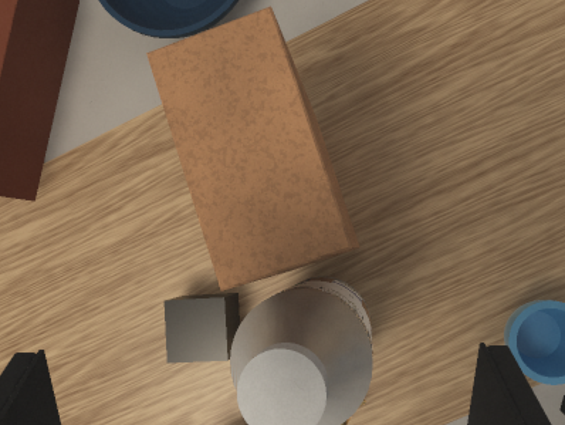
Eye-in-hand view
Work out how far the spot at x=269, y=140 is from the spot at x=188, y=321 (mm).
177 millimeters.
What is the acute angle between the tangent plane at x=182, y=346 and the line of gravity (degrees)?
90 deg.
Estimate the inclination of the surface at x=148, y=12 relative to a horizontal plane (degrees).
42 deg.
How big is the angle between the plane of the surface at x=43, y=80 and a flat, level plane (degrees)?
90 deg.
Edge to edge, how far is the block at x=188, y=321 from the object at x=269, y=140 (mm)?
36 millimeters.
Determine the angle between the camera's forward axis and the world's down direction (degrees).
9 deg.
